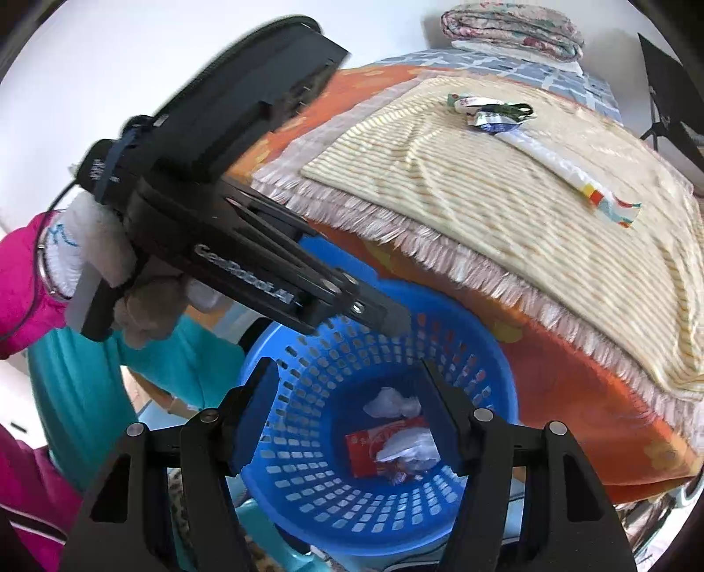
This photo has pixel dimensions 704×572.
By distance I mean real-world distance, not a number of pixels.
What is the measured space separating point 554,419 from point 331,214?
31.7 centimetres

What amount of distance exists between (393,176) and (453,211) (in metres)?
0.082

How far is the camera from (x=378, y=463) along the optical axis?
0.357 m

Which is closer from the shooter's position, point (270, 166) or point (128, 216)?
point (128, 216)

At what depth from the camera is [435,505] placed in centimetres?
17.9

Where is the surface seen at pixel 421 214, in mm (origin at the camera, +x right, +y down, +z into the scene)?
(64, -66, 217)

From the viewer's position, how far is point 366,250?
0.860ft

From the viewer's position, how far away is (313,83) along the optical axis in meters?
0.085

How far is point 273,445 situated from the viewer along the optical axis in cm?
25.2

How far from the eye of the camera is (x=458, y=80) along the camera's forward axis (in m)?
0.391

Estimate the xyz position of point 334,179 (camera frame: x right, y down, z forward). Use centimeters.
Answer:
(-1.3, -12.1, 27.4)

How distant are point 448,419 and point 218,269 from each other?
85 mm

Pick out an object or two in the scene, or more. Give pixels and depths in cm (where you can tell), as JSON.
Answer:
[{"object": "striped fringed blanket", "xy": [506, 203], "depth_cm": 20.4}, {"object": "folded quilt", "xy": [510, 26]}, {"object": "long white wrapper", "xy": [567, 171]}, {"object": "red wrapper", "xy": [364, 449], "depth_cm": 37.5}, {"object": "blue perforated basket", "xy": [479, 369], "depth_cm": 22.6}, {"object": "orange sheet", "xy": [572, 361], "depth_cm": 13.6}]

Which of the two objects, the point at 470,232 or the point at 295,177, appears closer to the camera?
the point at 470,232

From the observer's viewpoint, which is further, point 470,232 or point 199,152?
point 470,232

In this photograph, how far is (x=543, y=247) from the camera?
172 mm

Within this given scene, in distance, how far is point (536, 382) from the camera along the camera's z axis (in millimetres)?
187

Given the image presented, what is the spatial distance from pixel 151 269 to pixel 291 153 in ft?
1.038
